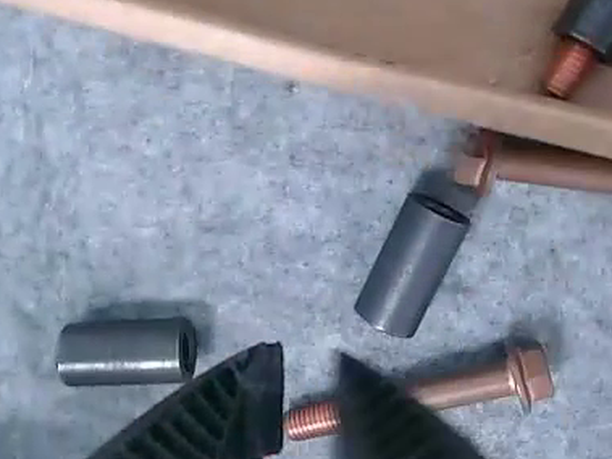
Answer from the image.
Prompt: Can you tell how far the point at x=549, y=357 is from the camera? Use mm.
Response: ~199mm

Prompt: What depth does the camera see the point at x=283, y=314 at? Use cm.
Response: ~20.5cm

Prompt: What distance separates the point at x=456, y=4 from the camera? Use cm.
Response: ~18.1cm

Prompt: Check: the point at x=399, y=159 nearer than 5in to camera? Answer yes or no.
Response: no

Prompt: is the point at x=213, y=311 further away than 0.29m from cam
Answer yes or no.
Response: no

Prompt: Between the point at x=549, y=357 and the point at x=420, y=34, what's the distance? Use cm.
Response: ~9.5cm

